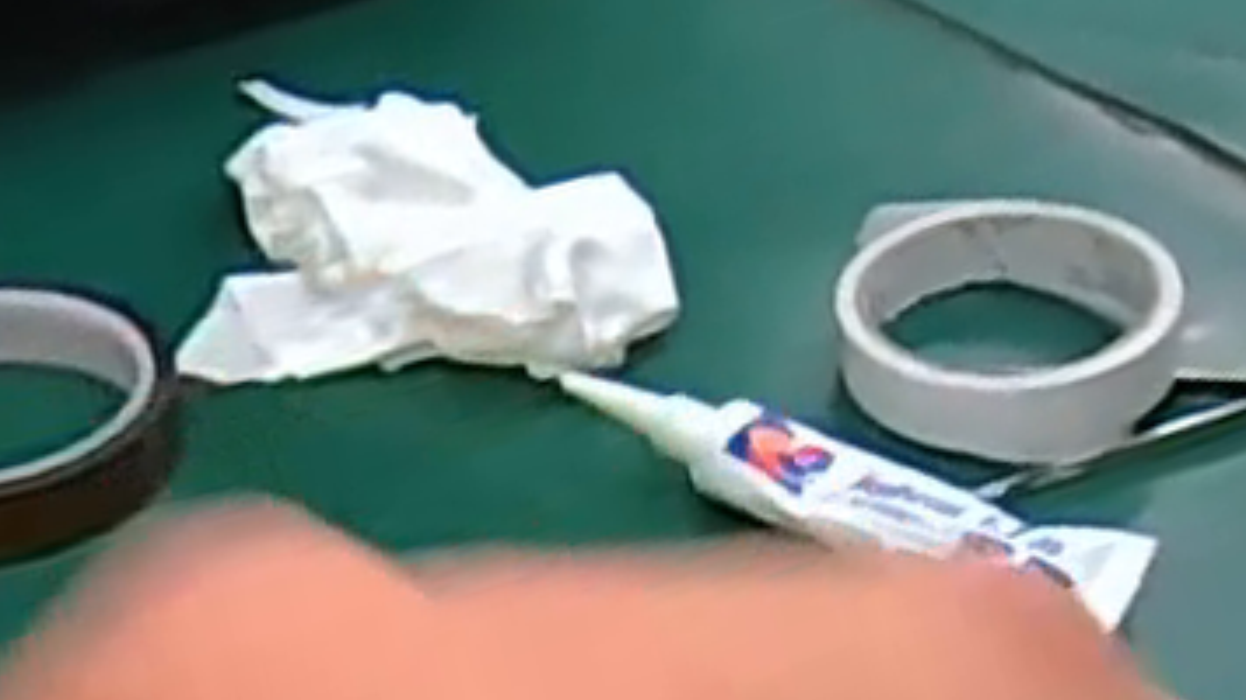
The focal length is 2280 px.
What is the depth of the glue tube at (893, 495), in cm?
53.7
